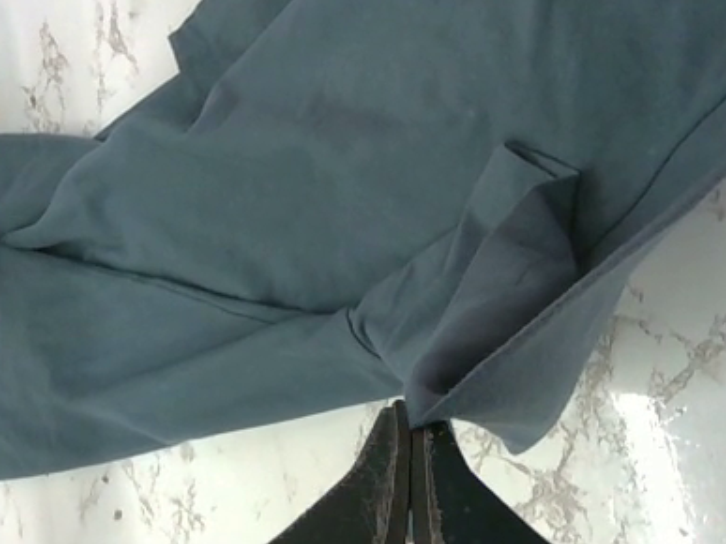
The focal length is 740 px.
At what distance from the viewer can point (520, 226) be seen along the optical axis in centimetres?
25.1

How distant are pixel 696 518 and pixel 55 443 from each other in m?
0.42

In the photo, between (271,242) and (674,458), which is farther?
(271,242)

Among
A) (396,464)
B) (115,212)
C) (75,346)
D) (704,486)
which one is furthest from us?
(75,346)

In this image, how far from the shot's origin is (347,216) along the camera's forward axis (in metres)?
0.32

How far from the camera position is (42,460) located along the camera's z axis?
52.5 cm

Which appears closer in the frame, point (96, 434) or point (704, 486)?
point (704, 486)

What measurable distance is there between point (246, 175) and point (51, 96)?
0.849 feet

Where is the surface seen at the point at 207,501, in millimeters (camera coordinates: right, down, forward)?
(-88, 131, 417)

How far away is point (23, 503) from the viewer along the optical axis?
56.7 cm

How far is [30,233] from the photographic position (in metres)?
0.50

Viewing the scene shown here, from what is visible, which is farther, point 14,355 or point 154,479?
point 14,355

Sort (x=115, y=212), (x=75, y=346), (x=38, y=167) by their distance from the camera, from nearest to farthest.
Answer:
1. (x=115, y=212)
2. (x=75, y=346)
3. (x=38, y=167)

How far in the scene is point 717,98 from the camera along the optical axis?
0.736ft

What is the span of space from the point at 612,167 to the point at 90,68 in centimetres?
37.4

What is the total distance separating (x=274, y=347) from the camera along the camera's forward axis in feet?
1.14

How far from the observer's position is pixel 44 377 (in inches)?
20.11

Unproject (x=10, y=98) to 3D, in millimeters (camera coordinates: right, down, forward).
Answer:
(-262, -128, 577)

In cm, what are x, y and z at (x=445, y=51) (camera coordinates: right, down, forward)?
(3.2, -8.3, 28.1)

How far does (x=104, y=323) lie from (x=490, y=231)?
29.8 centimetres

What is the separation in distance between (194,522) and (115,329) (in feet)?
0.42

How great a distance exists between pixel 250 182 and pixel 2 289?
0.29 meters

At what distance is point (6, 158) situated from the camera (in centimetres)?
57.2
